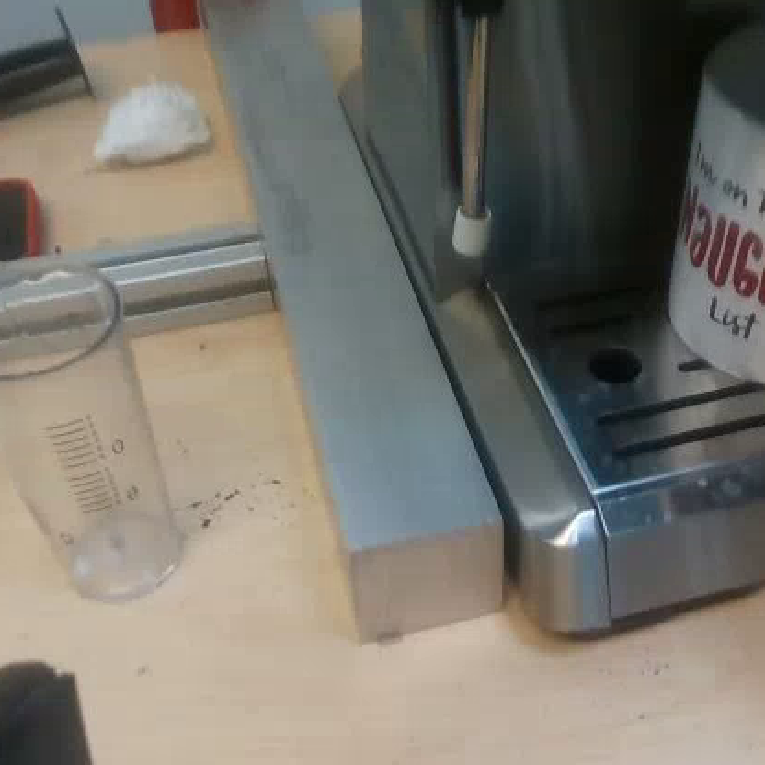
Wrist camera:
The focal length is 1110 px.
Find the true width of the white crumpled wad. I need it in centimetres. Maybe 5.5 cm.
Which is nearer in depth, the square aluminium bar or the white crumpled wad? It's the square aluminium bar.
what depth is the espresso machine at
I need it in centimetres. Roughly 38.0 cm from the viewpoint.
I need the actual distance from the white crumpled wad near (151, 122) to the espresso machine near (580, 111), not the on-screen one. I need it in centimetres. My estimate is 29.2 cm.
